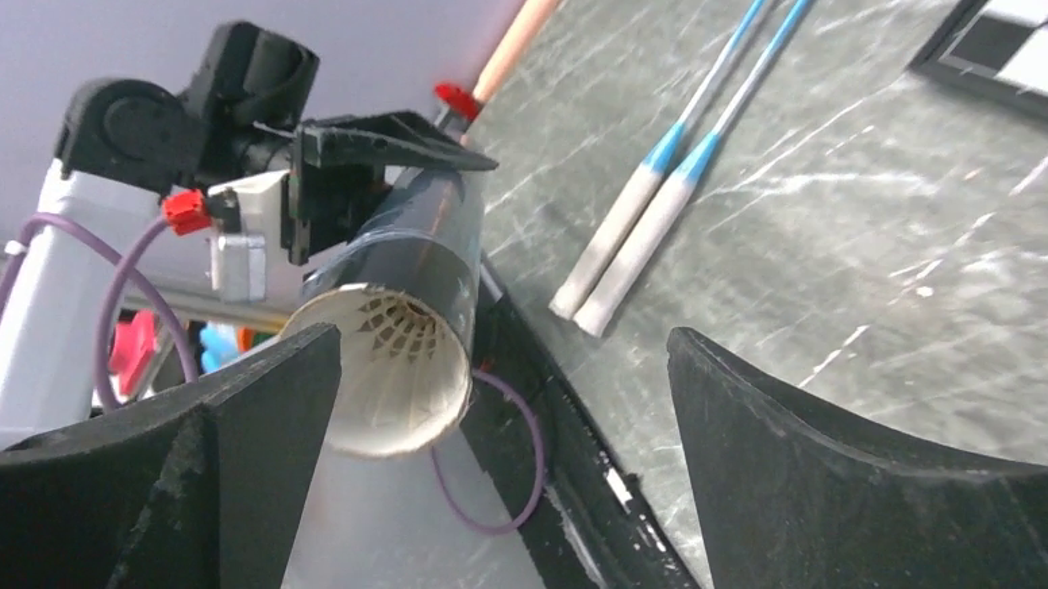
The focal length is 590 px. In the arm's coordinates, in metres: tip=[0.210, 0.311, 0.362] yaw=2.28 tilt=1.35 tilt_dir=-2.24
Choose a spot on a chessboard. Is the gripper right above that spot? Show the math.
Chessboard: pixel (1004, 52)
Going straight down, the gripper lands at: (857, 442)
Error right in the image ≈ 0.140 m
Error up in the image ≈ 0.226 m
Image right, in the arm's axes = (cos(yaw), sin(yaw)) = (cos(2.28), sin(2.28)) = (-0.651, 0.759)
Image up, in the arm's axes = (-sin(yaw), cos(yaw)) = (-0.759, -0.651)
Move = error right × image right + error up × image up = 0.140 × (-0.651, 0.759) + 0.226 × (-0.759, -0.651) = (-0.263, -0.041) m
New position = tip + move = (0.210, 0.311) + (-0.263, -0.041) = (-0.053, 0.270) m
Length of the move = √((-0.263)² + (-0.041)²) = 0.266 m
Lined up (within 0.02 m)? 0.266 ≥ 0.02, so no
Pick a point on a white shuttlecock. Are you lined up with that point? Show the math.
White shuttlecock: pixel (404, 389)
Going straight down, the gripper lands at: (857, 442)
Error right in the image ≈ -0.075 m
Error up in the image ≈ 0.000 m
Image right, in the arm's axes = (cos(yaw), sin(yaw)) = (cos(2.28), sin(2.28)) = (-0.651, 0.759)
Image up, in the arm's axes = (-sin(yaw), cos(yaw)) = (-0.759, -0.651)
Move = error right × image right + error up × image up = -0.075 × (-0.651, 0.759) + 0.000 × (-0.759, -0.651) = (0.049, -0.057) m
New position = tip + move = (0.210, 0.311) + (0.049, -0.057) = (0.259, 0.254) m
Length of the move = √(0.049² + (-0.057)²) = 0.075 m
Lined up (within 0.02 m)? 0.075 ≥ 0.02, so no
